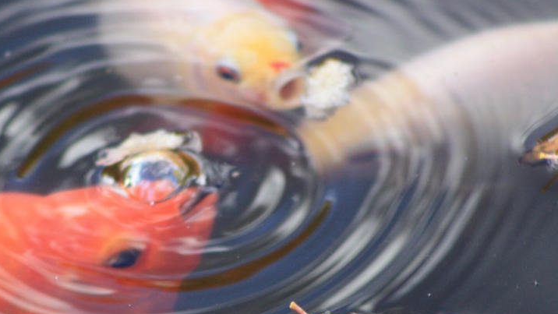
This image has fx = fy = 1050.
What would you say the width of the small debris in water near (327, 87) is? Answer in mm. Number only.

18

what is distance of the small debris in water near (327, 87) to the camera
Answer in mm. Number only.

369

